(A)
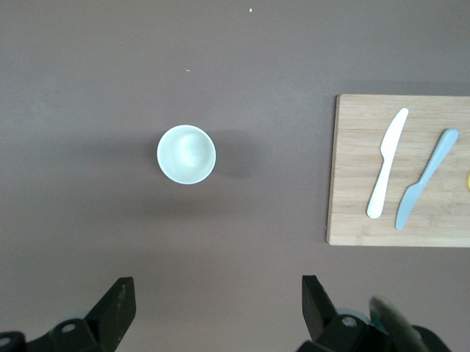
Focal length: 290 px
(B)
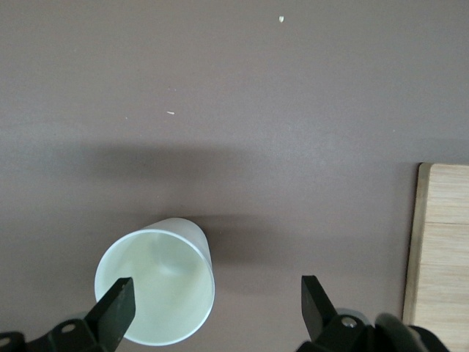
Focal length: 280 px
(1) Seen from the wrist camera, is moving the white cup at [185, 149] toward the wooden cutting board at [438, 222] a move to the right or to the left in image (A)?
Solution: right
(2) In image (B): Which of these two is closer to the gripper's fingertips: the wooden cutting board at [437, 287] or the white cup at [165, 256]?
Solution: white cup
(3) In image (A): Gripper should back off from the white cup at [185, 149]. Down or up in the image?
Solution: down
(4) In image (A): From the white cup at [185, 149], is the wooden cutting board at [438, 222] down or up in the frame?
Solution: down
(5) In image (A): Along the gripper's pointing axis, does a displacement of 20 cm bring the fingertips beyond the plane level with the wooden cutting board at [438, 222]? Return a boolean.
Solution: False
